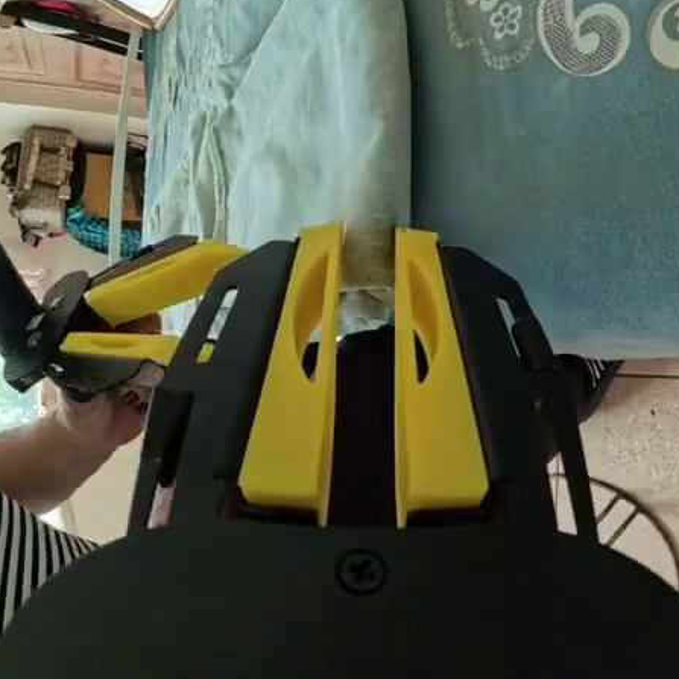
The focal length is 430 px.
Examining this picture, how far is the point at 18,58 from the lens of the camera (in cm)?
133.5

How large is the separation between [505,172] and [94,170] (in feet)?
9.080

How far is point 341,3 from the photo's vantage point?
20.3 cm

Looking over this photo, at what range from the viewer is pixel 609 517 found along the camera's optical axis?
2.514 ft

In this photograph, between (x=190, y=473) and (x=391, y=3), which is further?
(x=391, y=3)

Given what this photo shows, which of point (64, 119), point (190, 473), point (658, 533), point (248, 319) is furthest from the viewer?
point (64, 119)

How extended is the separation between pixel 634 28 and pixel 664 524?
0.918 m

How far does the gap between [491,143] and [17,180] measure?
268.1cm

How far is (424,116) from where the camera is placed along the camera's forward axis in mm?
202

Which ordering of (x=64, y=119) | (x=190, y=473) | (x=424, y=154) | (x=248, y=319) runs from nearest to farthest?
(x=190, y=473) → (x=248, y=319) → (x=424, y=154) → (x=64, y=119)

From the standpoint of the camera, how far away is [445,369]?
0.081 meters

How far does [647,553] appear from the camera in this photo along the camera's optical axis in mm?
696

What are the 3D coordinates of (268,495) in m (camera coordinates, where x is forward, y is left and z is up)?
(0.067, 0.011, -0.025)

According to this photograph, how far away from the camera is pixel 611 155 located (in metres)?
0.125

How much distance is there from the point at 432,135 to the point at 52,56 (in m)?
2.123

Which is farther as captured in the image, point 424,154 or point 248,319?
point 424,154

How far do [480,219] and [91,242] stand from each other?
3.041m

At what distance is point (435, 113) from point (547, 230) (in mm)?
91

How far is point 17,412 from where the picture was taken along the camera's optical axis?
2.828 meters

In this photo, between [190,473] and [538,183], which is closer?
[190,473]

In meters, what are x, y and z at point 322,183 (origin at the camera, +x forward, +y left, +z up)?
(0.253, 0.011, 0.097)

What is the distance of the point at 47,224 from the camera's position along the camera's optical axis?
2.246 metres

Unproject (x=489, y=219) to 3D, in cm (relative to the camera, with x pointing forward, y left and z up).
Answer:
(17.7, -6.7, 5.2)
